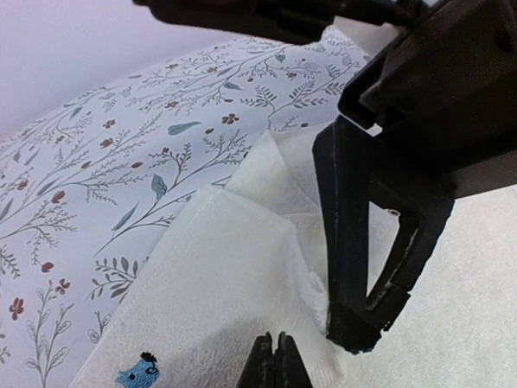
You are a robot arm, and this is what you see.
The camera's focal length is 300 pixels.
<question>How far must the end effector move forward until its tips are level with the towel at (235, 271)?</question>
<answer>around 51 millimetres</answer>
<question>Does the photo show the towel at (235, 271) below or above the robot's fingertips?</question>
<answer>above</answer>
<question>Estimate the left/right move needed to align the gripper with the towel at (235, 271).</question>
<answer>20 millimetres to the left</answer>
